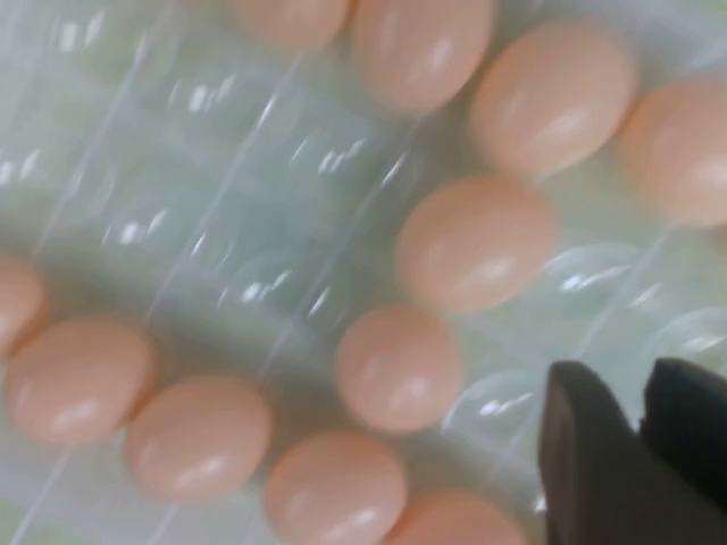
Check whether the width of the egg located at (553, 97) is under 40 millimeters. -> no
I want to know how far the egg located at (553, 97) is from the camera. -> around 0.205 meters
